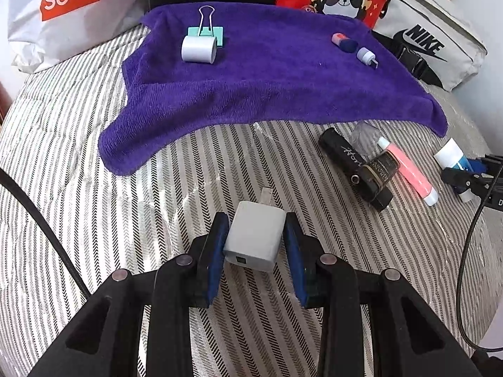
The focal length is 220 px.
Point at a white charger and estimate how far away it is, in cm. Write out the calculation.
Pixel: (257, 226)
Opposite edges: (232, 221), (281, 234)
Size in pixels = sqrt((281 - 232)^2 + (234 - 221)^2) = 51 px
Actual size ≈ 2.5 cm
Depth = focal length * actual size / size in pixels = 220 * 2.5 / 51 = 10.8 cm
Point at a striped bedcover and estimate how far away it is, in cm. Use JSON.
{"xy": [139, 220], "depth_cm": 12.0}
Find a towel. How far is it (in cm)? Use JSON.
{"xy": [279, 67], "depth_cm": 22.0}
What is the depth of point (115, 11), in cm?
19.6
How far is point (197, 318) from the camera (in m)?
0.10
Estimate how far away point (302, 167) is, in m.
0.16
